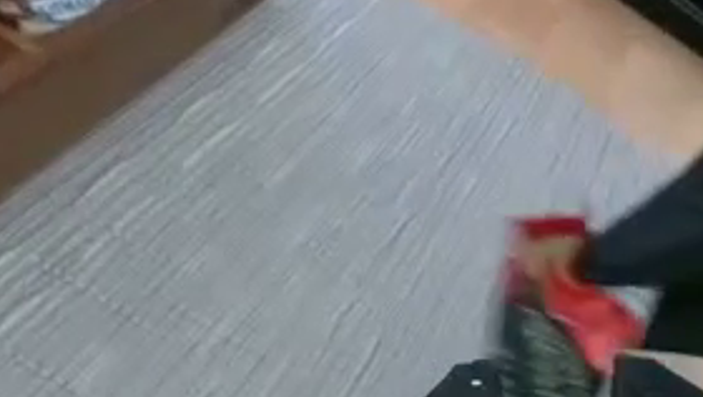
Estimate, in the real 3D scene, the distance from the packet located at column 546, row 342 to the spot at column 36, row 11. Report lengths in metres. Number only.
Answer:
0.208
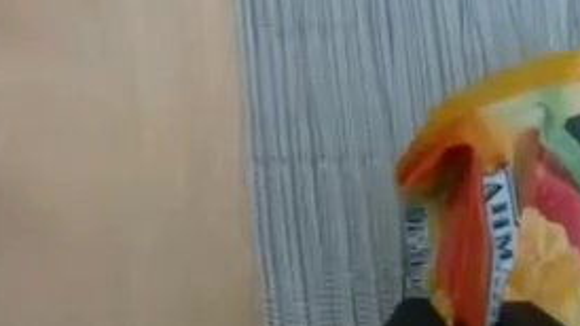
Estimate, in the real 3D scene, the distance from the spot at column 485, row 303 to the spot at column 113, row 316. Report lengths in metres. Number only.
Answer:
0.065
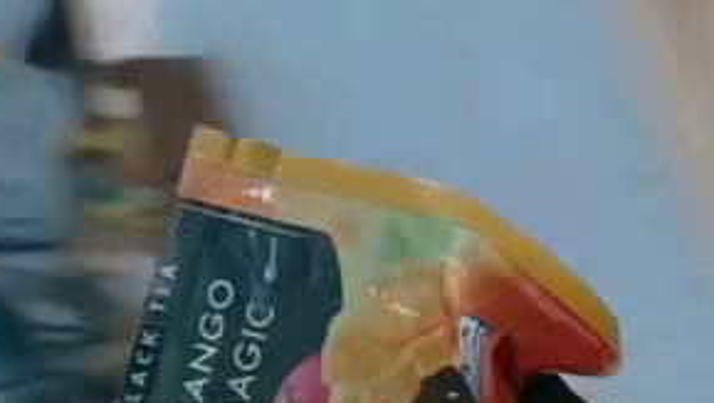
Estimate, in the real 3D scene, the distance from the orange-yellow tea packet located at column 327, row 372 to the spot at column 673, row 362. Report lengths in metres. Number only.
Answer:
0.139
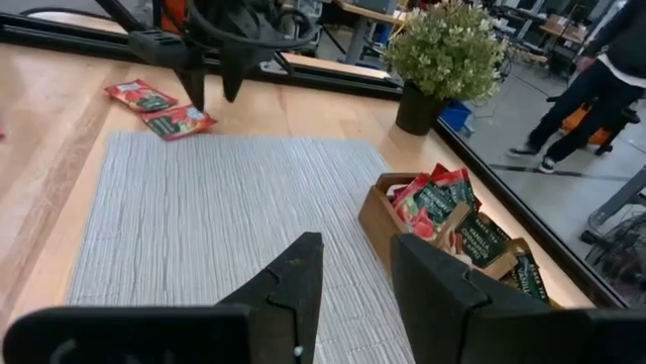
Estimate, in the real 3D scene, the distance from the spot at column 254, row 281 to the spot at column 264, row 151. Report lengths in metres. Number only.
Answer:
0.377
